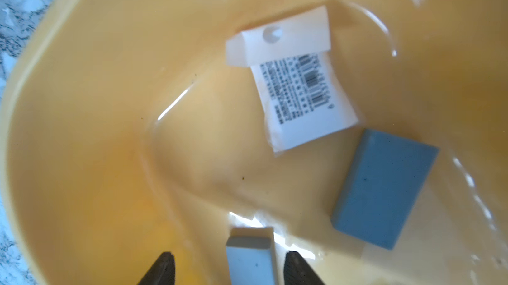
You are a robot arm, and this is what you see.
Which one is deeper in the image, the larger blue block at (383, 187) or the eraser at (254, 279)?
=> The eraser.
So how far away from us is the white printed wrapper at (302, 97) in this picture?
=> 0.087 metres.
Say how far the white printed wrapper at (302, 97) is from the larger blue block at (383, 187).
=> 0.047 metres.
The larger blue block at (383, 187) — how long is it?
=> 0.043 metres.
